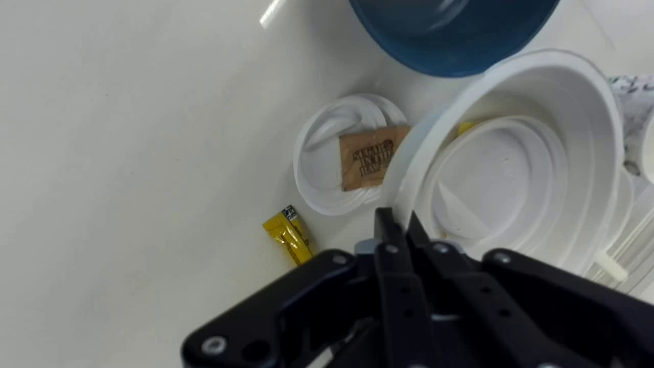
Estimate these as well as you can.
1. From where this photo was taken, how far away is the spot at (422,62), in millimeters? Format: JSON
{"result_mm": 262}
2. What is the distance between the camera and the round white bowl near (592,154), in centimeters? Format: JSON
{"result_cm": 20.9}
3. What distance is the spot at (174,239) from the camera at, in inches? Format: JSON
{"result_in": 11.7}
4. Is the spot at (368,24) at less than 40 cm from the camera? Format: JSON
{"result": true}
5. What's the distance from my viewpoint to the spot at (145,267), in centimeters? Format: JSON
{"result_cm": 29.7}
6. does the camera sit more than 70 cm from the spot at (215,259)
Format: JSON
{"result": false}
